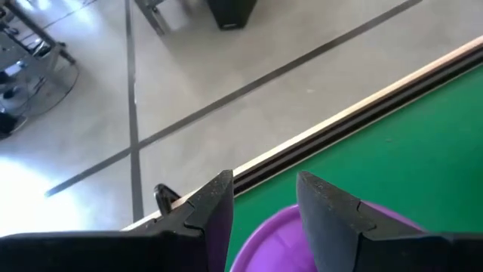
from the fingertips, is the purple cup near column 285, row 243 under 9 cm away
Answer: no
